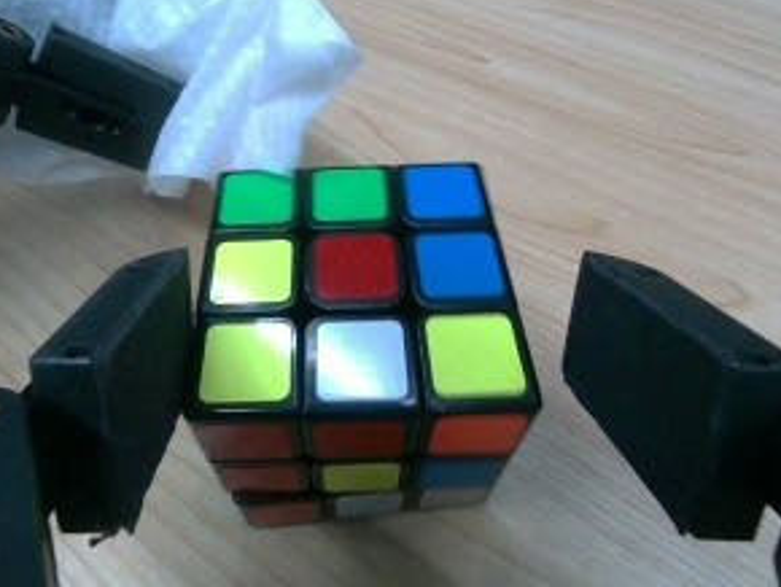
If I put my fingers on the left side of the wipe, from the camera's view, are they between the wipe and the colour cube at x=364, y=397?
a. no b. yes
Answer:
a.
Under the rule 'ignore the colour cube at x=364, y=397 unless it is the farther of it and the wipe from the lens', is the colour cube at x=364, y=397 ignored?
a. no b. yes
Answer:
b.
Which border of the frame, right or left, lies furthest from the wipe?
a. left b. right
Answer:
b.
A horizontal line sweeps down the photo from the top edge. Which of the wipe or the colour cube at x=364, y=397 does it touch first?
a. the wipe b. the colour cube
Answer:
a.
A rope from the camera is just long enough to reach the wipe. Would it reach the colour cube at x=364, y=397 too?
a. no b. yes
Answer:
b.
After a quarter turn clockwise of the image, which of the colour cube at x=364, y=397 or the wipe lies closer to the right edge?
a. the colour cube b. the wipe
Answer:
b.
